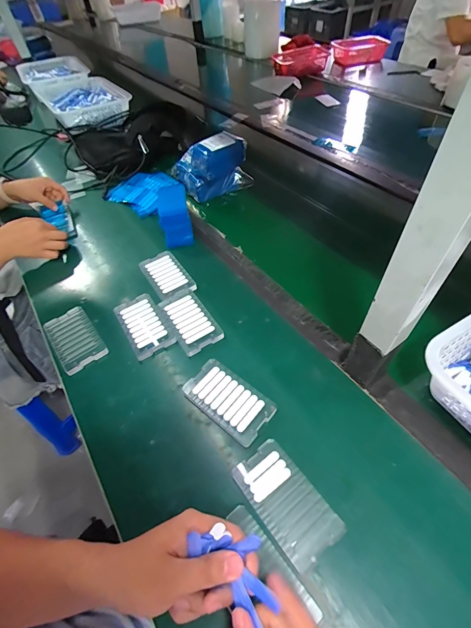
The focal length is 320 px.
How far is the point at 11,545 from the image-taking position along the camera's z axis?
0.315m

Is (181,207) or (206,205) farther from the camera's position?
(206,205)

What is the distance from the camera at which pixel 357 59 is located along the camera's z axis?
1.404m

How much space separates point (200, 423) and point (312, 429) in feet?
0.491

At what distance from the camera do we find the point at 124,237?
73.0cm

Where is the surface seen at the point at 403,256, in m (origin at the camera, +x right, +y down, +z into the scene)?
(0.151, -0.051, 0.283)

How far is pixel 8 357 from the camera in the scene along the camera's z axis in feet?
2.670

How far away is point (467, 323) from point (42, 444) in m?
1.309

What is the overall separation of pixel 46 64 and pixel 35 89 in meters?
0.292

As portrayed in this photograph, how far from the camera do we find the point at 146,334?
519mm

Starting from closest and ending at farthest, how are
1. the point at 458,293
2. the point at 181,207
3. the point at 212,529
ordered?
the point at 212,529 → the point at 458,293 → the point at 181,207

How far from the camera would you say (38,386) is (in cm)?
89.3

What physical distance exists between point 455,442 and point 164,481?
36.4cm

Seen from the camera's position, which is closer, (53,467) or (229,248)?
(229,248)

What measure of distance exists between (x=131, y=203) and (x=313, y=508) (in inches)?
29.11

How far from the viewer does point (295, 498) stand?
357mm

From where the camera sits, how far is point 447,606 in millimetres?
300

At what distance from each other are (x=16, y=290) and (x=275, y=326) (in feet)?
2.172

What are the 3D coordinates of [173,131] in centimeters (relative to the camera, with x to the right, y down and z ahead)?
(-20.0, -58.5, 100.9)

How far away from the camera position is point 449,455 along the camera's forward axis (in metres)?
0.381

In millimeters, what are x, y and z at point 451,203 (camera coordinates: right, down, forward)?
(156, -80, 228)

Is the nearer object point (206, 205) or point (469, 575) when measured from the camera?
point (469, 575)

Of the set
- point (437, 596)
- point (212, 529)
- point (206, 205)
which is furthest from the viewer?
point (206, 205)
